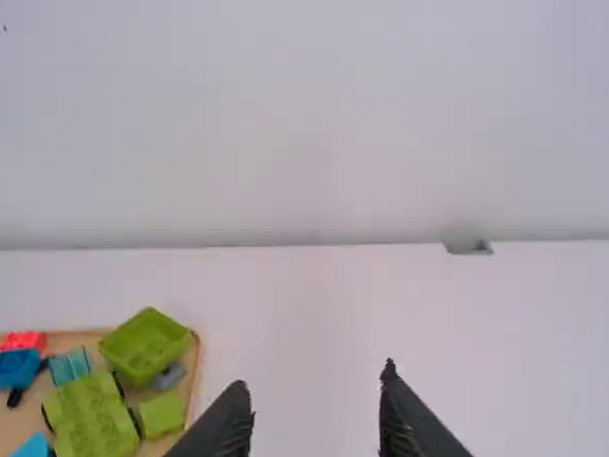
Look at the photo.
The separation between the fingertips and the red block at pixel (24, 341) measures 0.435m.
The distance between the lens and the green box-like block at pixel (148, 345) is 0.398m.
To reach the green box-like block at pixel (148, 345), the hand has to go left.
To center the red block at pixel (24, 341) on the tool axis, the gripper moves 0.296m to the left and 0.189m down.
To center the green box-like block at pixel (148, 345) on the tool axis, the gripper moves 0.164m to the left and 0.186m down.
